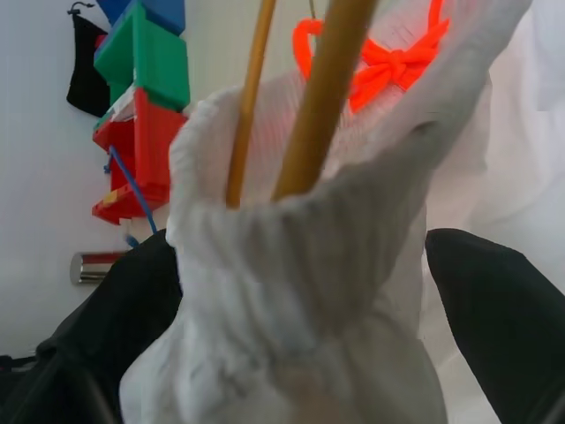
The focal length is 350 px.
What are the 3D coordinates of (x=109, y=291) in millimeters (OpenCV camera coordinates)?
(-34, 15, 68)

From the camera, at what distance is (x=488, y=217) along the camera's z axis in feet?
0.606

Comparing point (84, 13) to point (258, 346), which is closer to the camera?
point (258, 346)

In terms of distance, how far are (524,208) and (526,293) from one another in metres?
0.137

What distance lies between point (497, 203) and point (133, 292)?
0.603 feet

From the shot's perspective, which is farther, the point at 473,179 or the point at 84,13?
the point at 84,13

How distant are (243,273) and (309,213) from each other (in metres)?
0.016

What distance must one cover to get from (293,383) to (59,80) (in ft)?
2.074

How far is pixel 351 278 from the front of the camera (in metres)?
0.070

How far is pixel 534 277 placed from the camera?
66 millimetres

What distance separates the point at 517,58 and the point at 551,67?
0.016 meters

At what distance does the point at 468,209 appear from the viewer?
0.192 m

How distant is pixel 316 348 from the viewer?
0.219ft

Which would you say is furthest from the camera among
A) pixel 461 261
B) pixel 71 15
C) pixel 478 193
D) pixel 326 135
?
pixel 71 15

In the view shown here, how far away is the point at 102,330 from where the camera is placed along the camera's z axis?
65 mm

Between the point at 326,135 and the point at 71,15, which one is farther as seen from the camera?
the point at 71,15

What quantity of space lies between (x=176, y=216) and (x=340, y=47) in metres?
0.042

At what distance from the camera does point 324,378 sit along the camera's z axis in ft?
0.211

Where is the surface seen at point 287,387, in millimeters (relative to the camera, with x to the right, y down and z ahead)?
(1, 31, 62)

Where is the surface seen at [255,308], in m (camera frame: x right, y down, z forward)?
(-0.005, 0.017, 0.063)

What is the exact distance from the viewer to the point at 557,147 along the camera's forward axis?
16.8cm

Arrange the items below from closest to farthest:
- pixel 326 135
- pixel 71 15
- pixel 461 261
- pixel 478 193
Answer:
pixel 326 135, pixel 461 261, pixel 478 193, pixel 71 15

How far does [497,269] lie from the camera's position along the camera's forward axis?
0.070 meters
